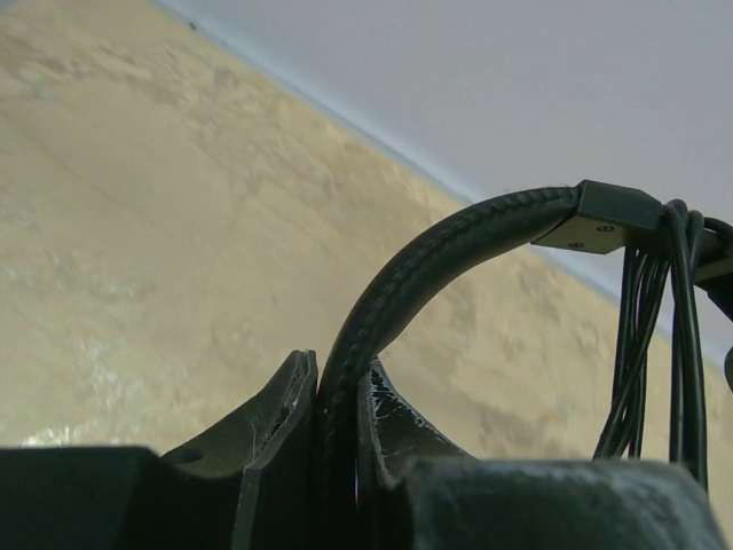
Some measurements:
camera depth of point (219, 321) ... 34.2 centimeters
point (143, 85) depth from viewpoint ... 39.1 centimeters
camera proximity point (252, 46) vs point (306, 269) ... Point (306, 269)
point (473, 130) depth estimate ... 44.7 centimeters
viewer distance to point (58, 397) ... 28.5 centimeters
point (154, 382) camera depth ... 30.9 centimeters
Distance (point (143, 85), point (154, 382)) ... 23.8 centimeters
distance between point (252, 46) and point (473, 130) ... 21.7 centimeters
